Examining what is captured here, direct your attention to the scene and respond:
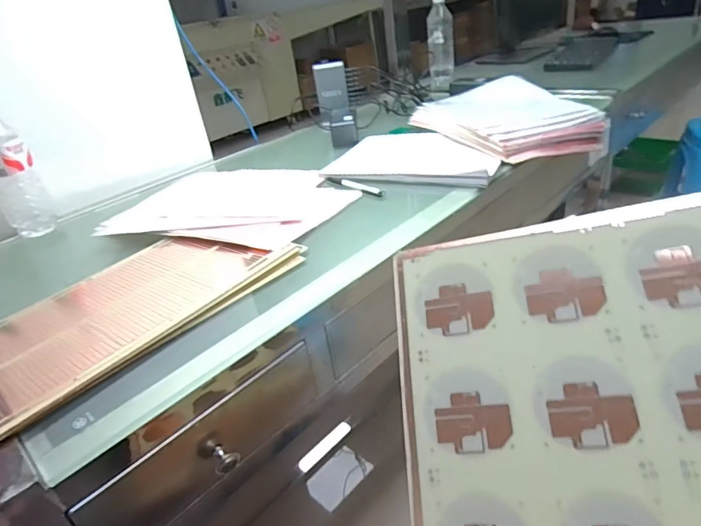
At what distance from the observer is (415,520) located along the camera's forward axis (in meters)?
0.34

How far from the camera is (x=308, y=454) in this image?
107.6cm

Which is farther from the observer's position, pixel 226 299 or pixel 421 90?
pixel 421 90

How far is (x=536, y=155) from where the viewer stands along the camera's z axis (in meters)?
0.77

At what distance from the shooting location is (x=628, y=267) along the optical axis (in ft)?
1.16

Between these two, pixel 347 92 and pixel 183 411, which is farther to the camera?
pixel 347 92

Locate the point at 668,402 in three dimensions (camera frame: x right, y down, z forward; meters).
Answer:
(0.207, 0.091, 0.312)

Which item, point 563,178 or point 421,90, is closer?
point 563,178

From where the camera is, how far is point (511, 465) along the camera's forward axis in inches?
13.07

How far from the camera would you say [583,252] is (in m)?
0.37

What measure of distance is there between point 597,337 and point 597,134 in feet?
1.95

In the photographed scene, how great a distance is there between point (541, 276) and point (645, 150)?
2.01 m

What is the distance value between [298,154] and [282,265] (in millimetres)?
566

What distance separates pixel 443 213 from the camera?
0.64 m

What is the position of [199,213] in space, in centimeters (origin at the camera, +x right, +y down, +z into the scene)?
(-23.3, -7.6, 73.2)

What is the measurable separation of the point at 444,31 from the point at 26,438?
4.432 feet

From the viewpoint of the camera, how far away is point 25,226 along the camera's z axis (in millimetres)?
758

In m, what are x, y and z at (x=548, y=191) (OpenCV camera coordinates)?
(0.353, -0.127, 0.852)

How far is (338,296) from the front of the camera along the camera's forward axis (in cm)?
53.8

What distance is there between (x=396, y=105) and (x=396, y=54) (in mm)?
253

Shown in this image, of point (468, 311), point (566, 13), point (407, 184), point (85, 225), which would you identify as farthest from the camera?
point (566, 13)

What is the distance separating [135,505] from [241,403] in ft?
0.40

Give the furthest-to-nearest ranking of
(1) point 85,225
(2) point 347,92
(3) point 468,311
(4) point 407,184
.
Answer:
(2) point 347,92 → (1) point 85,225 → (4) point 407,184 → (3) point 468,311
